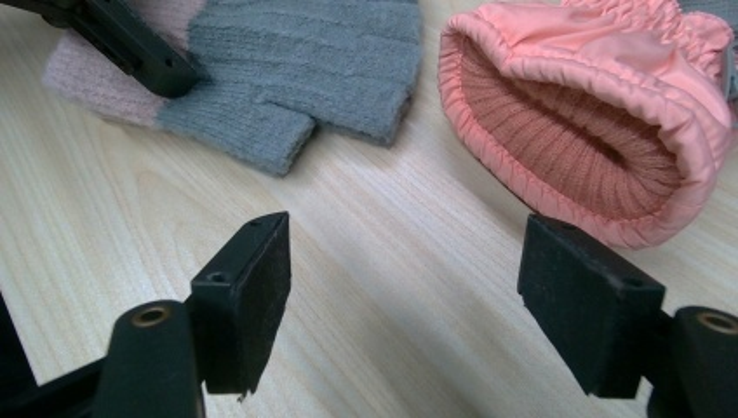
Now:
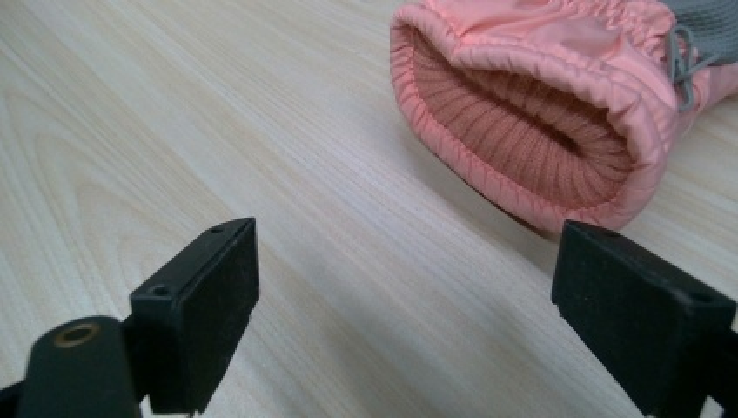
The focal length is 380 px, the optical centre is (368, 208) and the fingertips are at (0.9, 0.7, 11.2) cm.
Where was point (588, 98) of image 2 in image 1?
[640, 114]
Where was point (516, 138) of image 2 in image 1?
[561, 148]
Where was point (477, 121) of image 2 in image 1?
[522, 129]
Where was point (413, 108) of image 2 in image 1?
[458, 113]
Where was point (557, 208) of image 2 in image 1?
[599, 217]
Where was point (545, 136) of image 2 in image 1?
[590, 147]
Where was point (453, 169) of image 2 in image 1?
[494, 174]
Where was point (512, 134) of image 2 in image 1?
[557, 144]
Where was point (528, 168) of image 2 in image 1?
[571, 177]
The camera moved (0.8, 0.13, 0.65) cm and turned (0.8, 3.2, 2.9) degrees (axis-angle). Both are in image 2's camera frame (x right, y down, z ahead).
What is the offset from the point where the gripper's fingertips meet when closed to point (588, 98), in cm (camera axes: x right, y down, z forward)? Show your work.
Same point in image 1: (640, 114)
Lens distortion: small
With the camera's turn undone = (640, 114) rotated by (-0.8, -3.2, -2.9) degrees = (604, 110)
Parallax in x = 604 − 588 = 16 px
Pixels from centre = 604 − 368 = 236 px
Depth = (focal length × move right − pixels from centre × move ahead) ÷ parallax = (380 × 0.8 − 236 × 0.65) ÷ 16 = (304 − 153.4) ÷ 16 = 150.6 ÷ 16 = 9.4 cm
Right of the camera = (x − centre x) × depth ÷ focal length = (588 − 368) × 9.4 ÷ 380 = 5.4 cm
Down from the camera = (y − centre y) × depth ÷ focal length = (98 − 208) × 9.4 ÷ 380 = -2.7 cm
Offset = (right, down, depth) − fingertips = (5.4, -2.7, 9.4) − (0.9, 0.7, 11.2) = (4.5, -3.4, -1.8) cm
Between the fingers? no
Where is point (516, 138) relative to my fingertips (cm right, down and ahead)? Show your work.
Same point in image 1: (561, 148)
Lens distortion: small
With the camera's turn undone = (561, 148) rotated by (-0.8, -3.2, -2.9) degrees = (532, 146)
Parallax in x = 532 − 516 = 16 px
Pixels from centre = 532 − 368 = 164 px
Depth = (focal length × move right − pixels from centre × move ahead) ÷ parallax = (380 × 0.8 − 164 × 0.65) ÷ 16 = (304 − 106.6) ÷ 16 = 197.4 ÷ 16 = 12.3 cm
Right of the camera = (x − centre x) × depth ÷ focal length = (516 − 368) × 12.3 ÷ 380 = 4.8 cm
Down from the camera = (y − centre y) × depth ÷ focal length = (138 − 208) × 12.3 ÷ 380 = -2.3 cm
Offset = (right, down, depth) − fingertips = (4.8, -2.3, 12.3) − (0.9, 0.7, 11.2) = (3.9, -3.0, 1.1) cm
Between the fingers? no
